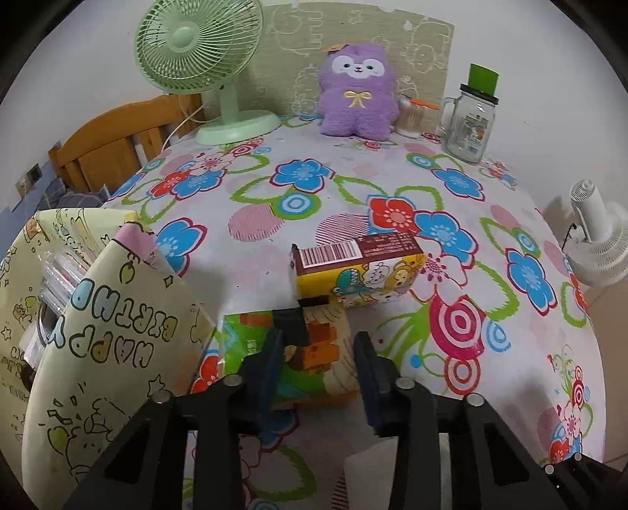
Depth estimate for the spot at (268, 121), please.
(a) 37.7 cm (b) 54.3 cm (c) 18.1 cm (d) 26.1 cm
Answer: a
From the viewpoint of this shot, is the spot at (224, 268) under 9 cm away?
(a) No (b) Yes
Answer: a
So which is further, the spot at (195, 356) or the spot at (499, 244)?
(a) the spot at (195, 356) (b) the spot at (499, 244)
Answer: b
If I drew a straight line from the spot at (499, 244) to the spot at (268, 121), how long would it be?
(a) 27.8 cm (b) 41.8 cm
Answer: b
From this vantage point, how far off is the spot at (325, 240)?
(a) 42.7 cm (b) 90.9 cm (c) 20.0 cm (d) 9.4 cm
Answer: c
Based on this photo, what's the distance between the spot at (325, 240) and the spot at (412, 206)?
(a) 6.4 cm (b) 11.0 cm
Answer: b
